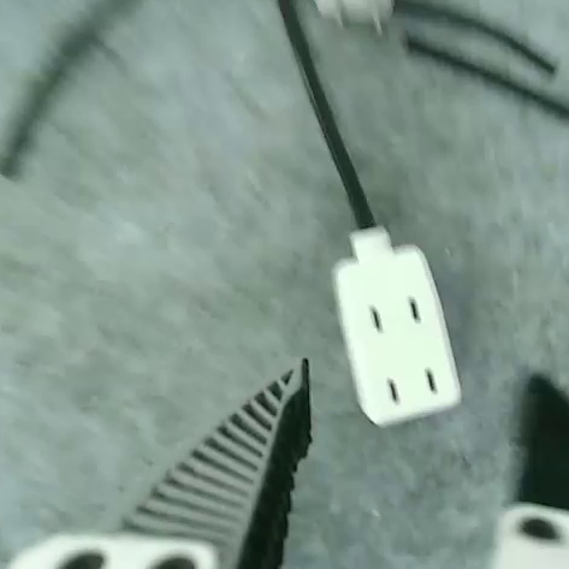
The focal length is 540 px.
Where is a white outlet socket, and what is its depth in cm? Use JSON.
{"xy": [392, 341], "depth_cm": 14.9}
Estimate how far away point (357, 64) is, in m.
0.170
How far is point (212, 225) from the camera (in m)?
0.165
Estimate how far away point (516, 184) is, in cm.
17.4
